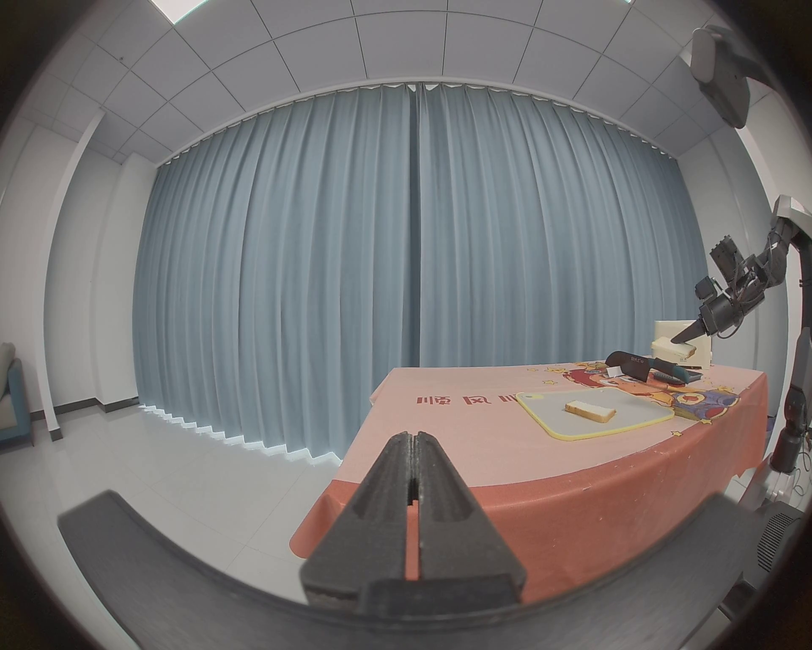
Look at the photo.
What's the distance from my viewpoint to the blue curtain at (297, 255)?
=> ~129.2 cm
